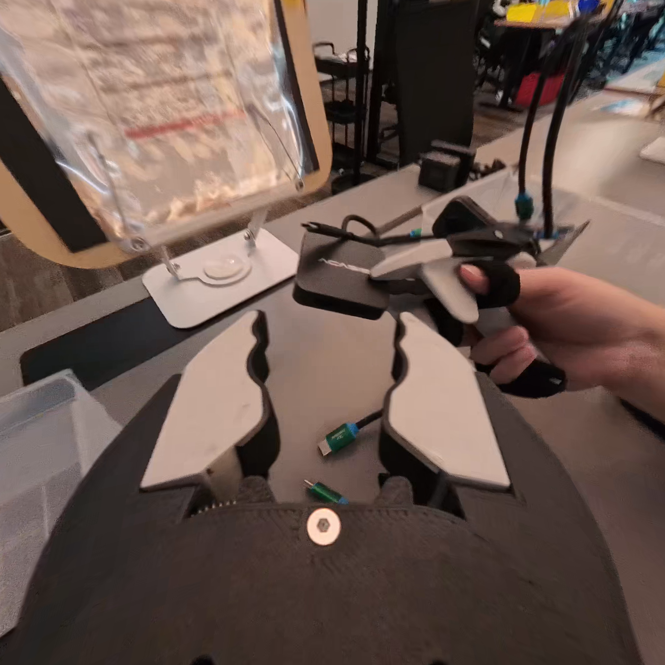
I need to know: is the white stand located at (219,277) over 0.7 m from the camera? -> no
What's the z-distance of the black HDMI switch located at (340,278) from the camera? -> About 0.177 m from the camera.
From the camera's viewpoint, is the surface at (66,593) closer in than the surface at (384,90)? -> yes
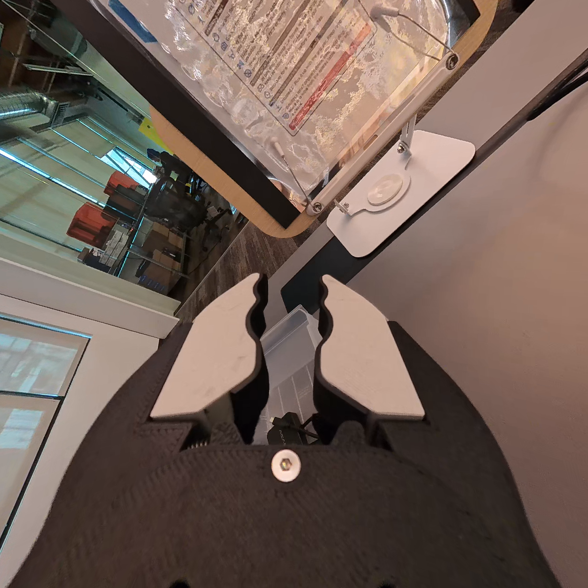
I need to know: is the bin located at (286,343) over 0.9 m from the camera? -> no
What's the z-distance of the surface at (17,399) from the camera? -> About 2.019 m from the camera.
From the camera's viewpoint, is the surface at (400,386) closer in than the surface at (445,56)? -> yes
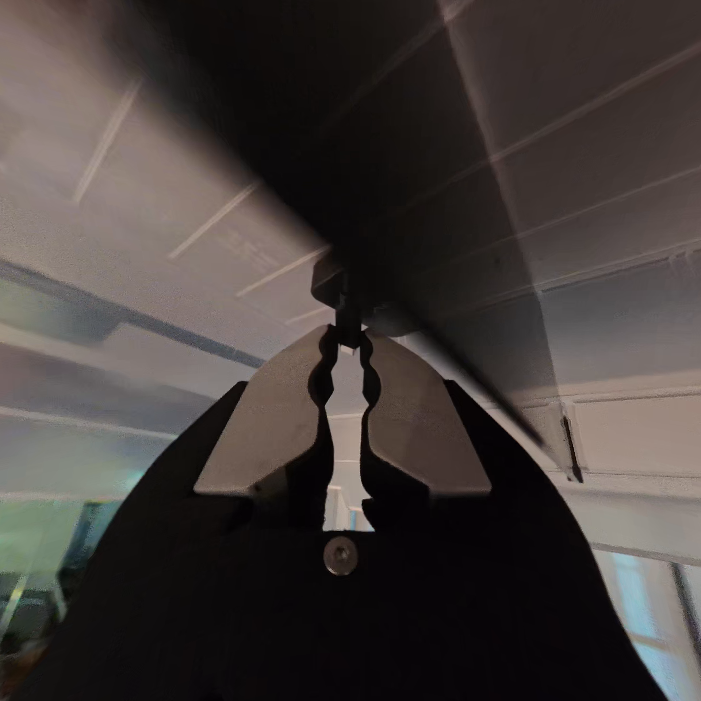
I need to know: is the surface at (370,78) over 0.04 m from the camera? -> yes
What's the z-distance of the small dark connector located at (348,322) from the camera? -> About 0.129 m from the camera.
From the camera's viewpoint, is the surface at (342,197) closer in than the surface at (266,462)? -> no
